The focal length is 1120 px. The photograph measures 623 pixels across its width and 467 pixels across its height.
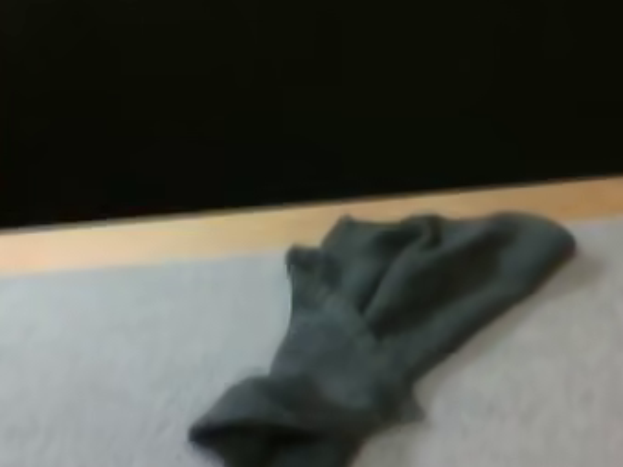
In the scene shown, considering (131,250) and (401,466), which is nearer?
(401,466)

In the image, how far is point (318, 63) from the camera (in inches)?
55.71

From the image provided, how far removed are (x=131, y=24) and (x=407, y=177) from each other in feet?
1.316

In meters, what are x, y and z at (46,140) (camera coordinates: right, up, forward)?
(-0.360, 0.126, 1.554)

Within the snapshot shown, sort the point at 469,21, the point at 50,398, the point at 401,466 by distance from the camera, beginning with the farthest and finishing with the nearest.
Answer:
the point at 469,21, the point at 50,398, the point at 401,466

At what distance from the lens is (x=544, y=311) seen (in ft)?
2.186

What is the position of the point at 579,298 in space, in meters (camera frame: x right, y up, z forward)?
(0.163, -0.040, 0.672)

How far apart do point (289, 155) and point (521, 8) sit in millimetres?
364

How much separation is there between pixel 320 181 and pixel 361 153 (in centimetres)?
7.3

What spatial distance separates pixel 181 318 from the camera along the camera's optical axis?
800 mm

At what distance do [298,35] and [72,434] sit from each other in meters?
0.777

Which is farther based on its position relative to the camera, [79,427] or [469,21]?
[469,21]

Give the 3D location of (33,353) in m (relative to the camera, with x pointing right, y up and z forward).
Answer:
(-0.200, -0.087, 0.816)

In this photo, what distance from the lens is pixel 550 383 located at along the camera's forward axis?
62.5 cm

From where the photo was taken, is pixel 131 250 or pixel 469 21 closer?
pixel 131 250

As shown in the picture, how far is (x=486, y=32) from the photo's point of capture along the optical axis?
134.6 cm

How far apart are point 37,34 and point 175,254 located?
70.5 cm

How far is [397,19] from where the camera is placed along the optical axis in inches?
53.54

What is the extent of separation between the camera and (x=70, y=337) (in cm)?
81.8

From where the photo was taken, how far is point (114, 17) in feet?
4.699

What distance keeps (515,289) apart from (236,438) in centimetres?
18.3

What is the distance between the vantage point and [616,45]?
1.322 metres

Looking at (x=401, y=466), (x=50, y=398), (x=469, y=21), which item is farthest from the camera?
(x=469, y=21)
